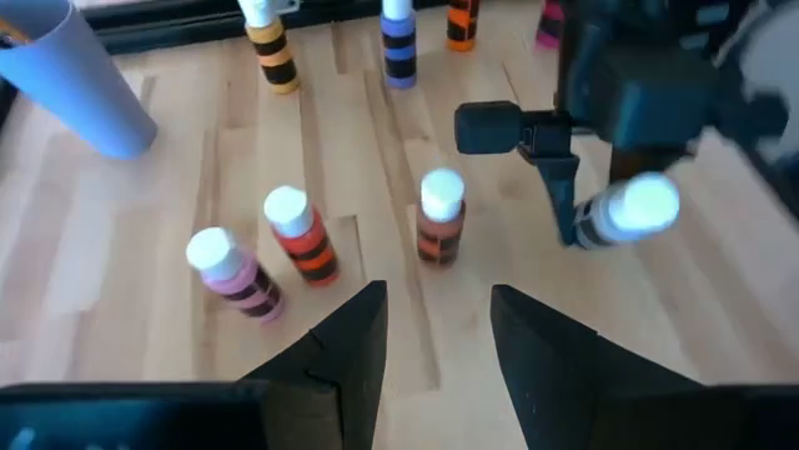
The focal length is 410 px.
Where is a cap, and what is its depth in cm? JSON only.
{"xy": [442, 181], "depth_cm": 25.4}
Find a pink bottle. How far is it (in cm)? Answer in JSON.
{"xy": [234, 275], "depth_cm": 24.8}
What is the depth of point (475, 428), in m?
0.274
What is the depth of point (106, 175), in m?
0.390
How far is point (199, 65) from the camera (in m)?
0.463
